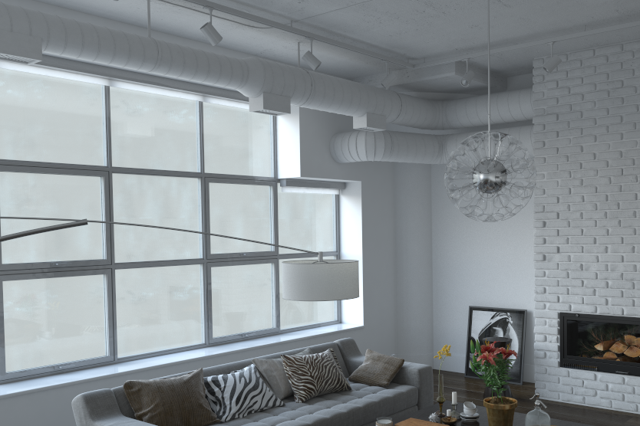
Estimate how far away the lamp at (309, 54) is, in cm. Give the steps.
Endpoints: (313, 40), (313, 70)
True span ≈ 23.8 cm
Apparent span = 70 - 40 = 30 px
Focal length ≈ 680 px
Depth = focal length · true span / apparent span = 680 · 23.8 / 30 = 539.5 cm
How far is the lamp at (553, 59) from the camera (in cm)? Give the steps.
Endpoints: (552, 41), (548, 73)
True span ≈ 26.2 cm
Apparent span = √((552 - 548)² + (73 - 41)²) = 32 px
Depth = focal length · true span / apparent span = 680 · 26.2 / 32 = 556.8 cm
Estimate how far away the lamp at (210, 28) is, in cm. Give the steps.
Endpoints: (209, 8), (221, 41)
True span ≈ 23.3 cm
Apparent span = √((221 - 209)² + (41 - 8)²) = 35 px
Depth = focal length · true span / apparent span = 680 · 23.3 / 35 = 452.7 cm
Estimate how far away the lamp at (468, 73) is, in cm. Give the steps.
Endpoints: (467, 60), (462, 85)
True span ≈ 23.1 cm
Apparent span = √((467 - 462)² + (85 - 60)²) = 25 px
Depth = focal length · true span / apparent span = 680 · 23.1 / 25 = 628.3 cm
